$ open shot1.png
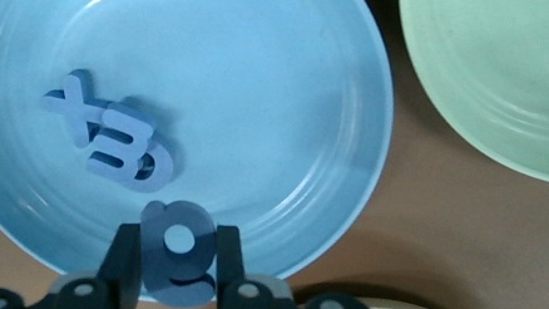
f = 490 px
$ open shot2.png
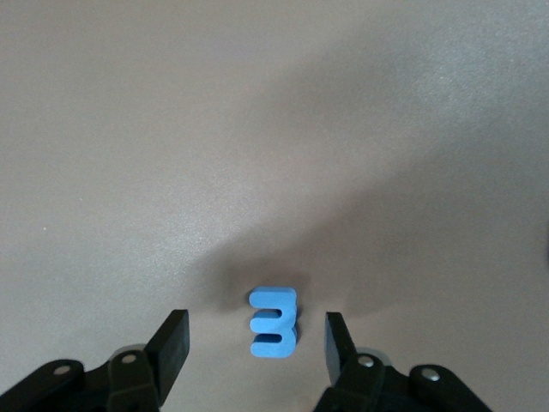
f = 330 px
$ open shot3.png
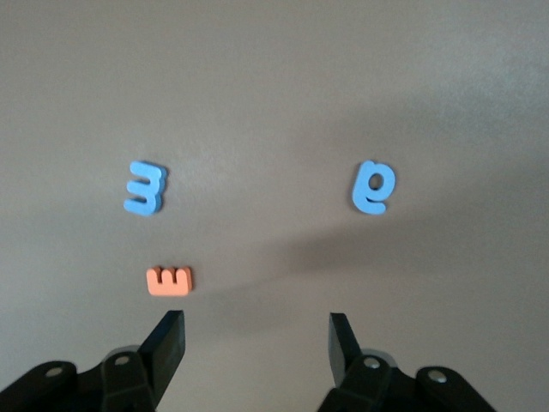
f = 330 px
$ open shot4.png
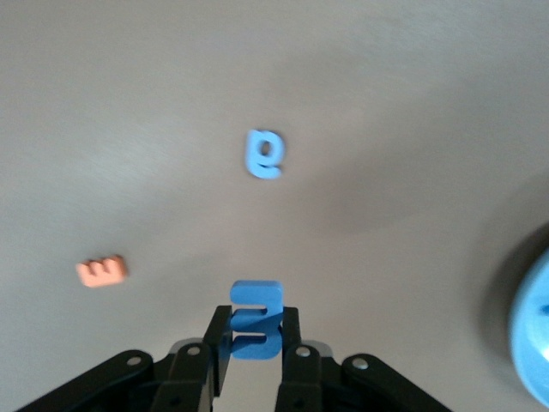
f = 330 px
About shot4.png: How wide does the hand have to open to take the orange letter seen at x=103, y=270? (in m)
Approx. 0.023 m.
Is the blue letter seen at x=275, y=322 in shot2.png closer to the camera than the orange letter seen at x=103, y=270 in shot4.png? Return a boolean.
True
